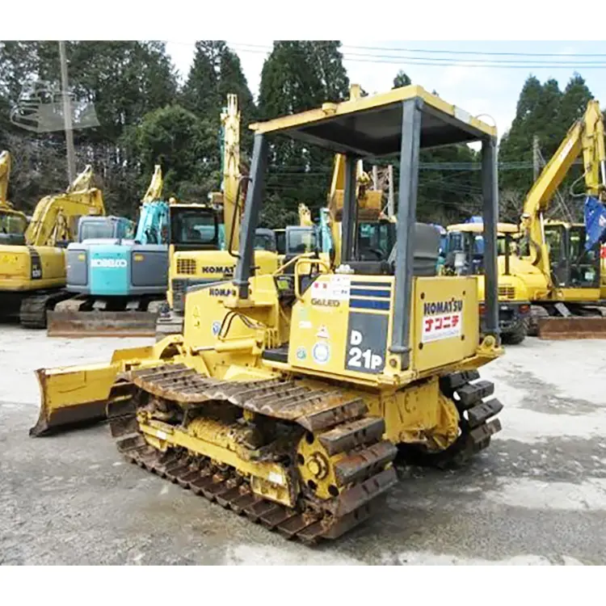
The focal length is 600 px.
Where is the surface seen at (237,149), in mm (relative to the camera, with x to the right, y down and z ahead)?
(-1248, -2902, 11414)

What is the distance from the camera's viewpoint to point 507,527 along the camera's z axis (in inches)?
139

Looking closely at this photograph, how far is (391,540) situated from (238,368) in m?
1.58

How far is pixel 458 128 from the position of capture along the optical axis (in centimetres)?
379

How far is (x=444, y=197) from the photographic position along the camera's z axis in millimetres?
33781

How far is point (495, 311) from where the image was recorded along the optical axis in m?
4.09

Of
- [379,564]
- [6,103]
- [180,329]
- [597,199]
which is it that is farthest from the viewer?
[6,103]

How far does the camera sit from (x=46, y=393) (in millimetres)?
5152

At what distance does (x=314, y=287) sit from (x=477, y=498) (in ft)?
5.93

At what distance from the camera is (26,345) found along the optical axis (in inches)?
401

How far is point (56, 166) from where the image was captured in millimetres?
29953

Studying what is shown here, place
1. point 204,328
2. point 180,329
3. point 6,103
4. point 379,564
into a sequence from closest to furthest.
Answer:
point 379,564, point 204,328, point 180,329, point 6,103

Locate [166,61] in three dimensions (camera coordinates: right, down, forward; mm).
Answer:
(-8051, -14179, 35406)

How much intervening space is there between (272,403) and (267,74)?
105 ft

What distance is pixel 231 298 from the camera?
13.0 ft

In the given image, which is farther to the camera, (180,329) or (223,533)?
(180,329)

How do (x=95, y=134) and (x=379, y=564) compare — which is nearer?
(x=379, y=564)

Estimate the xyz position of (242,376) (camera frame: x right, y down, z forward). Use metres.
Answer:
(-0.42, 0.51, 4.16)

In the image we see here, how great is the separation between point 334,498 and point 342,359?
74cm

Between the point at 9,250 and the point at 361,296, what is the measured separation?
10.9 m

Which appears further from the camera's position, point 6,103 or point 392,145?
point 6,103

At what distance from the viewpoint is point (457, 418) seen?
431 centimetres

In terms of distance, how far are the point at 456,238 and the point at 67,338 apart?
801cm
